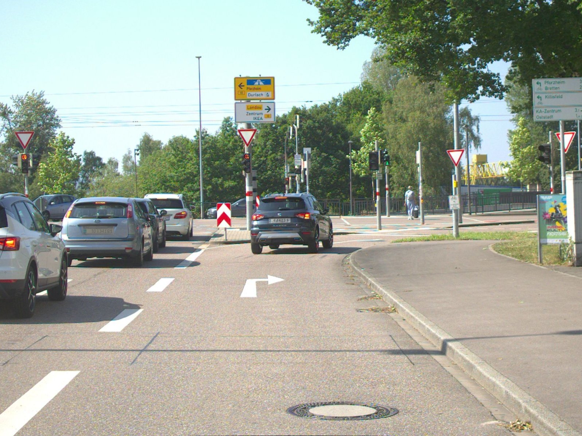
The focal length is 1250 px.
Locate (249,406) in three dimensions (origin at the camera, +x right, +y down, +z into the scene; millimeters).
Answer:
(-302, 1366, 9085)

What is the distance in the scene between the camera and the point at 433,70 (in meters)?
24.4

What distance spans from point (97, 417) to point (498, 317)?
673 centimetres

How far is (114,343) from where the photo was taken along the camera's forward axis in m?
12.9

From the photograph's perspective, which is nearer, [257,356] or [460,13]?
[257,356]

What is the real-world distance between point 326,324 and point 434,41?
35.3ft

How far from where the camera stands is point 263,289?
20.1 meters

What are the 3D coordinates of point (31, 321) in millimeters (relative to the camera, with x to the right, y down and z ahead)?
(-3125, 1240, 14963)

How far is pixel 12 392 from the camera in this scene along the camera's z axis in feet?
31.8

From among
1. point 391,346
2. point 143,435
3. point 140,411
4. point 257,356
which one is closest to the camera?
point 143,435

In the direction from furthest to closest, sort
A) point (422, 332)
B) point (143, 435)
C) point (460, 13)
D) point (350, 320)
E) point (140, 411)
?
point (460, 13) → point (350, 320) → point (422, 332) → point (140, 411) → point (143, 435)

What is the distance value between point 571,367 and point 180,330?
5.39 meters

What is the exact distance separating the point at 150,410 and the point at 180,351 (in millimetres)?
3126

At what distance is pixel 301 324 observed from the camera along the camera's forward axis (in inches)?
584

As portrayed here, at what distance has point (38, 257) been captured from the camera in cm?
1496

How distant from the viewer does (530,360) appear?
418 inches

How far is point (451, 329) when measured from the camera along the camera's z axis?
523 inches

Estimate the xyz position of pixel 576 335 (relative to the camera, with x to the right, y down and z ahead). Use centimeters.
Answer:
(279, 114, 1220)

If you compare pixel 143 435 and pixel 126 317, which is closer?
pixel 143 435

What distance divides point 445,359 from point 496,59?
14981mm

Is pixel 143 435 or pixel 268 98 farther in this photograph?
pixel 268 98

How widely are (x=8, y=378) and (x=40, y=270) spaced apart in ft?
16.5

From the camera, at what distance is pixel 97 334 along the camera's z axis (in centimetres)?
1353
